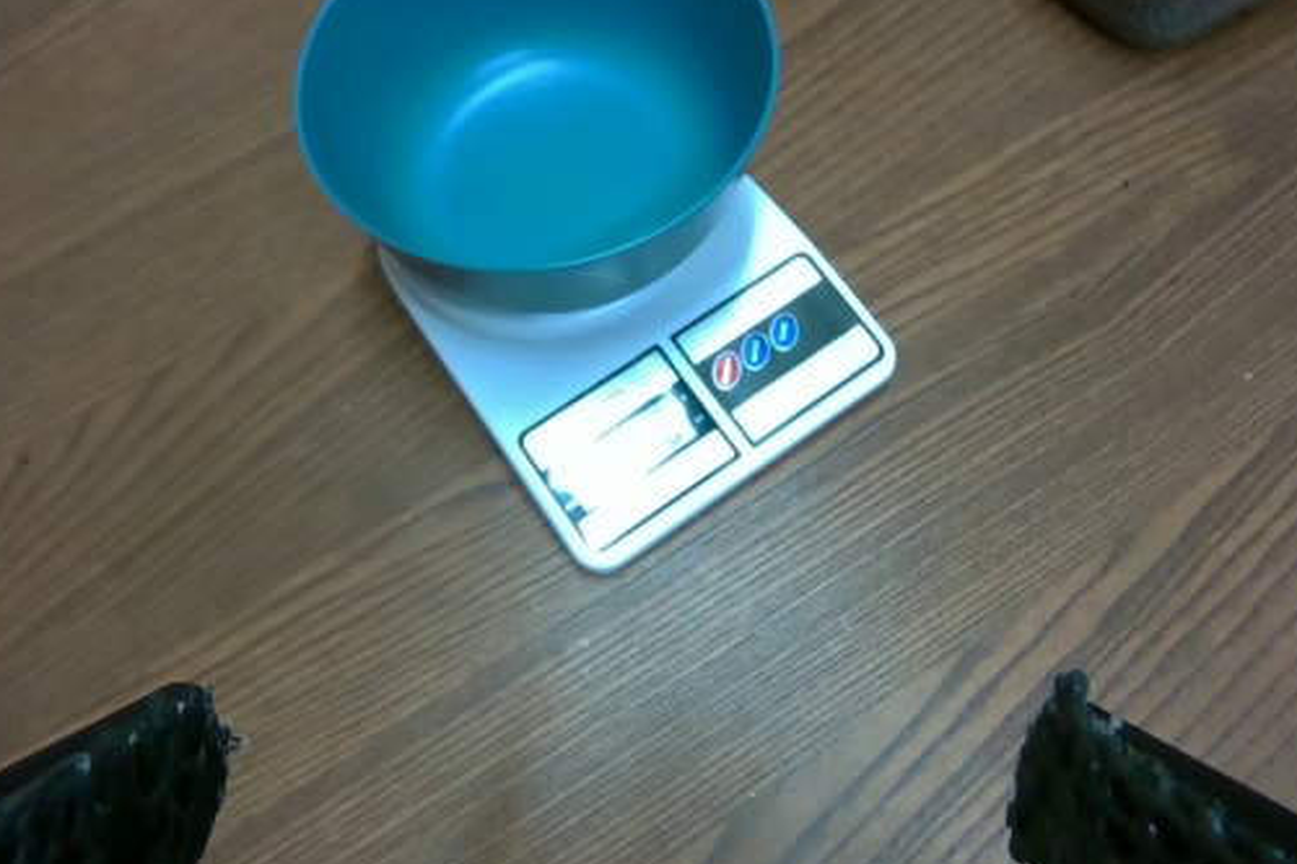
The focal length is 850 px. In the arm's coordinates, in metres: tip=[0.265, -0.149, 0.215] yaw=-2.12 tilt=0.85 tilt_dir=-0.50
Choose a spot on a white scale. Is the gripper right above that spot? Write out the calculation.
White scale: pixel (644, 395)
Where the gripper would land: (665, 769)
Error right in the image ≈ -0.006 m
Error up in the image ≈ 0.136 m
Image right, in the arm's axes = (cos(yaw), sin(yaw)) = (cos(-2.12), sin(-2.12)) = (-0.522, -0.853)
Image up, in the arm's axes = (-sin(yaw), cos(yaw)) = (0.853, -0.522)
Move = error right × image right + error up × image up = -0.006 × (-0.522, -0.853) + 0.136 × (0.853, -0.522) = (0.119, -0.066) m
Target = tip + move = (0.265, -0.149) + (0.119, -0.066) = (0.384, -0.215) m
Distance to move = √(0.119² + (-0.066)²) = 0.136 m
Lined up (within 0.02 m)? 0.136 ≥ 0.02, so no
